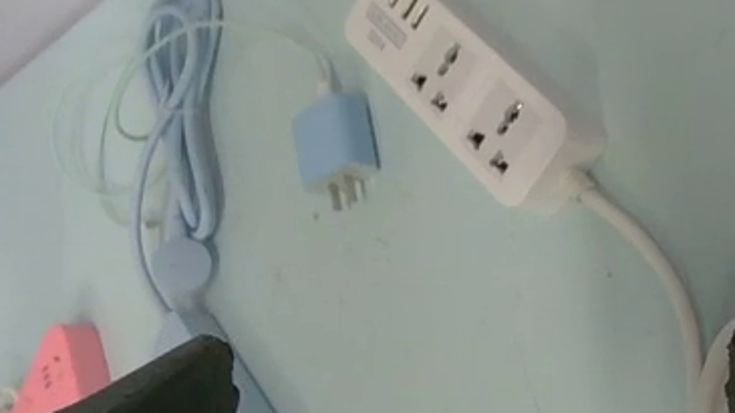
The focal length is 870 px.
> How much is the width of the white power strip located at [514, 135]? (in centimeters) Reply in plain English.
To grasp the white power strip located at [514, 135], the gripper must open about 4.7 cm.
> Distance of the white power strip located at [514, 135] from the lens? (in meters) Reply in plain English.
The range from the camera to the white power strip located at [514, 135] is 0.378 m.
